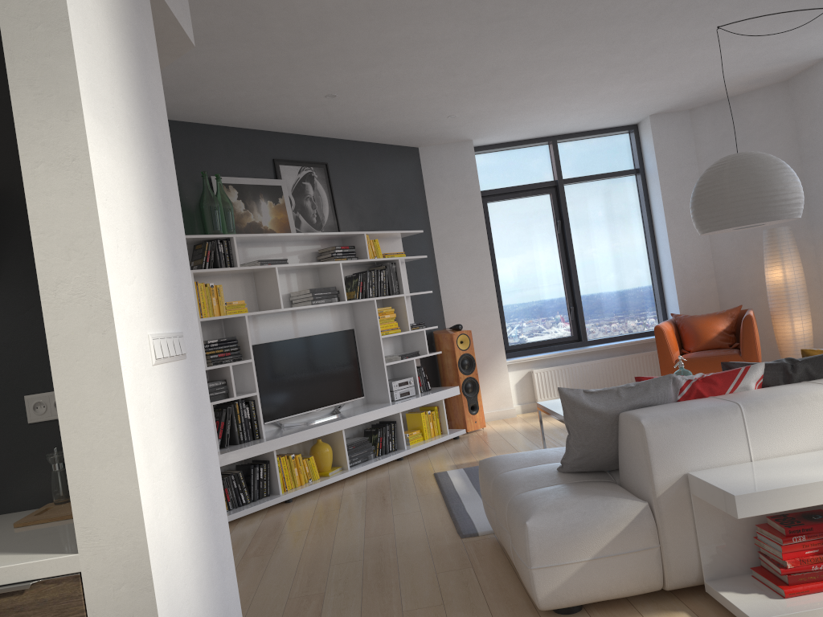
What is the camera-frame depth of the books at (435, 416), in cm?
686.1
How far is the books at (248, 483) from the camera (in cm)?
525.5
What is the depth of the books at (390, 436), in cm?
633.1
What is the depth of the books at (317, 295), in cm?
609.4
